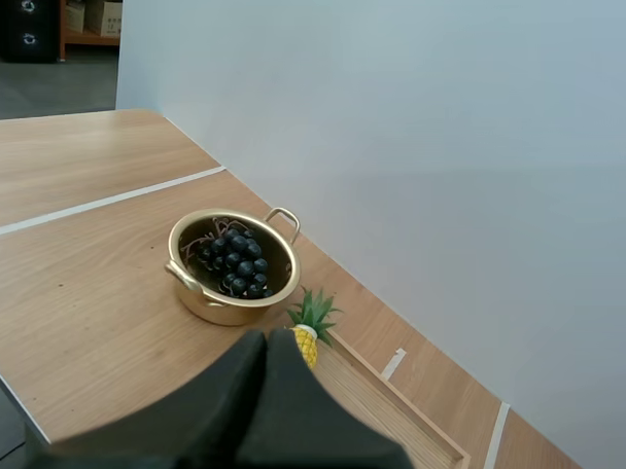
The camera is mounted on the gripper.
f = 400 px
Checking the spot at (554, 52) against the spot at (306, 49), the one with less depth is the spot at (554, 52).
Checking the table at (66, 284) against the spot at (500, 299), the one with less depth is the table at (66, 284).
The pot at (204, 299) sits 44.1 centimeters from the camera.
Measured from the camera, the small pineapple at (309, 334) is 45.4 centimeters away.
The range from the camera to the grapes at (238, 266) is 50.6 centimeters.
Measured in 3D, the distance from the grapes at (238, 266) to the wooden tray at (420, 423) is 29.5 centimeters.
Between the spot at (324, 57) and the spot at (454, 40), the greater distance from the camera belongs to the spot at (324, 57).
